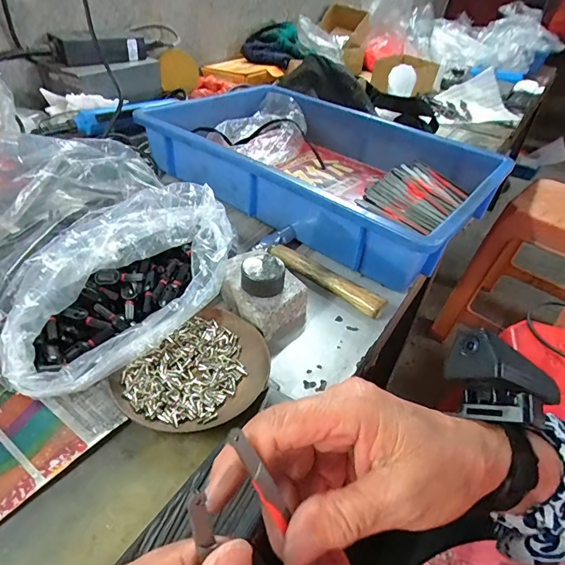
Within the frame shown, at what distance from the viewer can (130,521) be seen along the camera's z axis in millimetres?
230

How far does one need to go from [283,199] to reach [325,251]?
0.075 meters

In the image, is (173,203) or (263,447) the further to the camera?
(173,203)

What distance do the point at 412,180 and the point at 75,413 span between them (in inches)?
18.25

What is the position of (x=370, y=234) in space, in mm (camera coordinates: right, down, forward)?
(84, -46, 382)

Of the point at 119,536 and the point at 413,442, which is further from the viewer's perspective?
the point at 119,536

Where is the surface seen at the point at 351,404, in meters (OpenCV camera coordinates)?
(0.030, 0.053, 0.174)

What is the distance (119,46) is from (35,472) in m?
0.617

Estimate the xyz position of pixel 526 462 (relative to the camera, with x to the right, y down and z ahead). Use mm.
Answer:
(124, 91, 203)

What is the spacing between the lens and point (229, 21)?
0.881 metres

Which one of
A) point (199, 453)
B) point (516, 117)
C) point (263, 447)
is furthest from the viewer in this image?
point (516, 117)

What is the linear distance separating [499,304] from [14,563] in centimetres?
158.5

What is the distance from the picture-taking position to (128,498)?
23.9 centimetres

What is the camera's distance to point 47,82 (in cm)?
60.7

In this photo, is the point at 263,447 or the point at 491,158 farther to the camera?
the point at 491,158

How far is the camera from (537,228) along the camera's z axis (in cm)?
98.9

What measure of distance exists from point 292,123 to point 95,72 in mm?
290

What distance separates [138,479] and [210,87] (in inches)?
27.91

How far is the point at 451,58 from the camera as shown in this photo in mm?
1223

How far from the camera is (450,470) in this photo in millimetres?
175

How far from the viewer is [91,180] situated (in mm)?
498

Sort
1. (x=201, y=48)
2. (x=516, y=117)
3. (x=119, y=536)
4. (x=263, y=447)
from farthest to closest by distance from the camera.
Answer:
(x=516, y=117) > (x=201, y=48) > (x=119, y=536) > (x=263, y=447)

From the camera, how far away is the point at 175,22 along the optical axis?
772 millimetres
